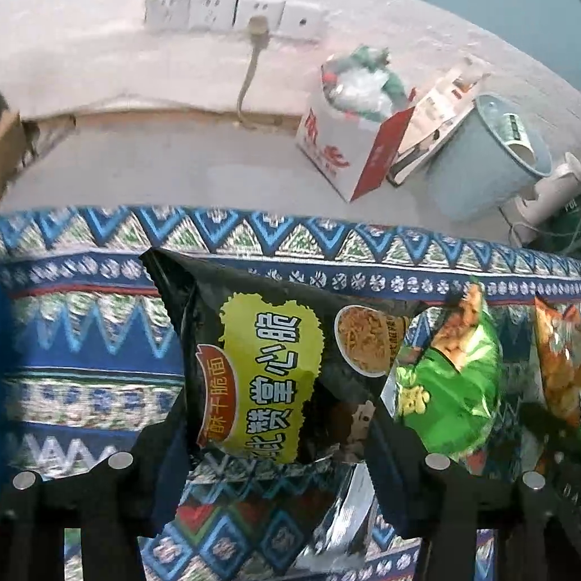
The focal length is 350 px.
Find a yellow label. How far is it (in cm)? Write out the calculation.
Position in the image: (271, 346)
Edges: (251, 457), (275, 305)
Size in the image = sqrt((275 - 251)**2 + (457 - 305)**2) = 154 px
True size ~ 4.7 cm
Depth = focal length * true size / size in the image = 350 * 4.7 / 154 = 10.7 cm
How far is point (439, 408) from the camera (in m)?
0.180
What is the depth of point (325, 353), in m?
0.099
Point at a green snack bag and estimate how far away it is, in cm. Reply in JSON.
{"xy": [448, 393], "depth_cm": 18.4}
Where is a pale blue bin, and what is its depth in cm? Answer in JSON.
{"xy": [474, 175], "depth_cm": 63.8}
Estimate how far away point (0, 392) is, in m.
0.155
